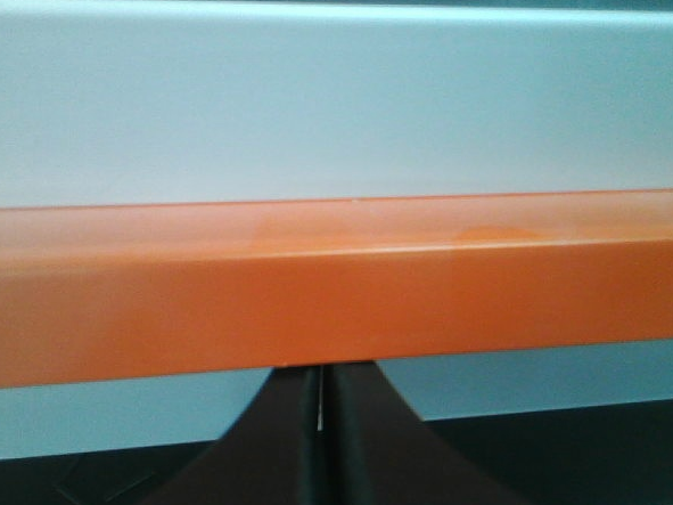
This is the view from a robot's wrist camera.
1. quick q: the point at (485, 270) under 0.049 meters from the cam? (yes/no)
No
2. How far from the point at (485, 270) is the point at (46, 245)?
0.072 meters
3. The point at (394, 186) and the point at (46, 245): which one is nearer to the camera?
The point at (46, 245)
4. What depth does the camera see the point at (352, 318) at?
0.094 meters
